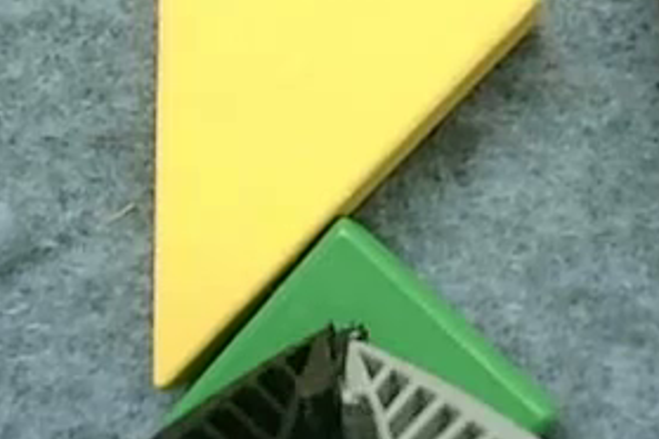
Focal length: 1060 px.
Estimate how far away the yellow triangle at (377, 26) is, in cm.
13.9
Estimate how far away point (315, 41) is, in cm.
13.7
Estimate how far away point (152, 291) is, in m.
0.147
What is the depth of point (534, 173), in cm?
13.9
